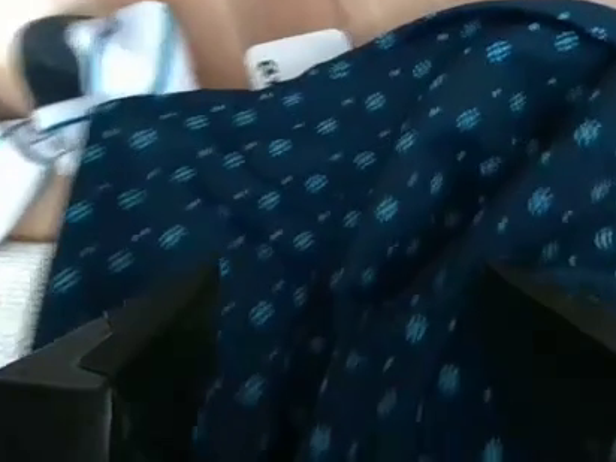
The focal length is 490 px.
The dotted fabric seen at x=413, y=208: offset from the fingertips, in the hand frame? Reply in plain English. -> It needs 1.8cm to the right, 1.1cm up and 1.6cm forward.
